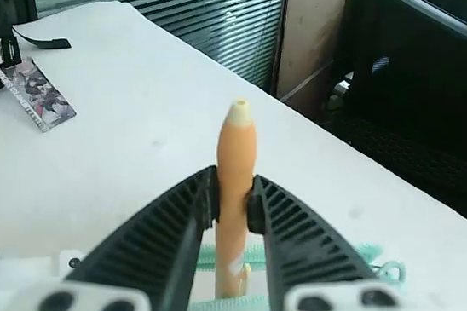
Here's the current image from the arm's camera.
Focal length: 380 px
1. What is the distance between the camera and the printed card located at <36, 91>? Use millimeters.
495 mm.
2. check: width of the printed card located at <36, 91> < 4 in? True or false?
True.
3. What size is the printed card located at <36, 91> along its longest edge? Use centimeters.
9 cm.
